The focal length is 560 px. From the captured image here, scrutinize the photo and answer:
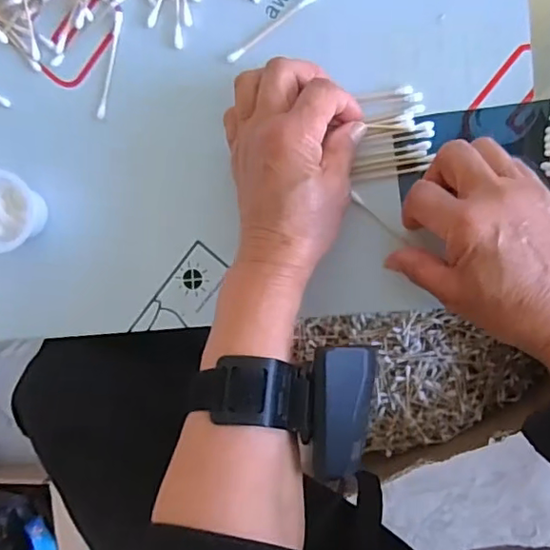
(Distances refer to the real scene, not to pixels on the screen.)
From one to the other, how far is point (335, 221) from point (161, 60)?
0.574ft

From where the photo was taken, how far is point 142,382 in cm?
44.5

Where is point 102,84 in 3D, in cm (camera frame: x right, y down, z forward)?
(-11.7, -13.3, 41.3)

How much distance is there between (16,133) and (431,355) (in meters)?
0.515

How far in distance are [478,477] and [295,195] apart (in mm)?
649

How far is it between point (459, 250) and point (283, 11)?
0.206 meters

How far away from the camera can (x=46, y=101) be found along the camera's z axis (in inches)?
16.76

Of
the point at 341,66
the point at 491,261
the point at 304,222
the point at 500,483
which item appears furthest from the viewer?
the point at 500,483

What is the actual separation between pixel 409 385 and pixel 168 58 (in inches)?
19.51

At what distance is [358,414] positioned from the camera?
0.299m

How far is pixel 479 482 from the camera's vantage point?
2.579 feet

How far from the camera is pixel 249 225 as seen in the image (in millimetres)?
332

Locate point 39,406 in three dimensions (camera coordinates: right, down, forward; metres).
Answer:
(-0.165, 0.095, 0.430)

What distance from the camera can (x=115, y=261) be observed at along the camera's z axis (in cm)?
44.8

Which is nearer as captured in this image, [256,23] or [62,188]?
[256,23]

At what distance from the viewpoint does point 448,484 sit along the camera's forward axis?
2.607ft

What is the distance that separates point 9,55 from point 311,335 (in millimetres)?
515

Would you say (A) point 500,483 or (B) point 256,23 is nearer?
(B) point 256,23

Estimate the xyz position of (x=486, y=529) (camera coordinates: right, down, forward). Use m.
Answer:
(0.309, 0.369, 0.779)

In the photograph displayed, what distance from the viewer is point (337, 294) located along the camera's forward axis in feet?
1.229

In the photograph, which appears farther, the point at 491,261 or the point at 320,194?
the point at 320,194

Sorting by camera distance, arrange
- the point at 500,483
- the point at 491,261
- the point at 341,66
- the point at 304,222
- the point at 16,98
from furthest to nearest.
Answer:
the point at 500,483 > the point at 16,98 > the point at 341,66 > the point at 304,222 > the point at 491,261

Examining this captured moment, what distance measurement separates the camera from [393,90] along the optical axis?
1.161 feet
